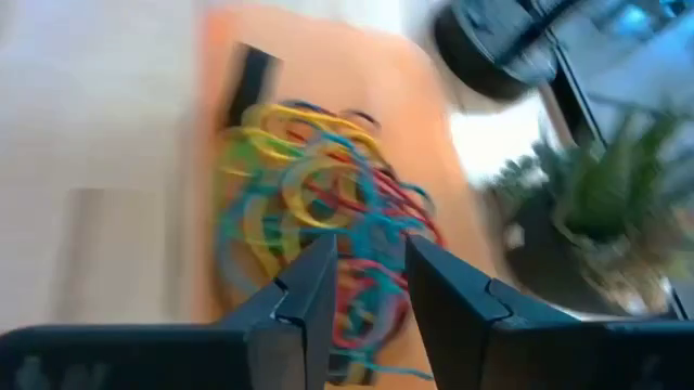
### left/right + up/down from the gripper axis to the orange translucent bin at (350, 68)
left 0.007m, up 0.050m

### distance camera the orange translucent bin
0.275m

